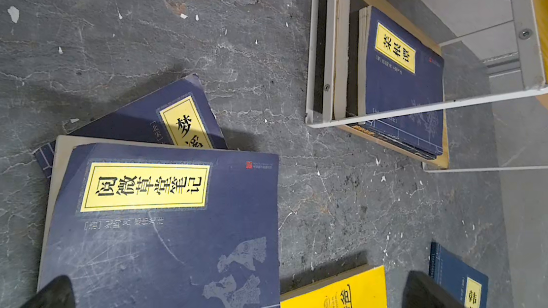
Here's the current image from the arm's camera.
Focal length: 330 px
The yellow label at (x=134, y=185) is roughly 31mm across.
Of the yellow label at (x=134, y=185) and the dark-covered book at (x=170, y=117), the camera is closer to the yellow label.
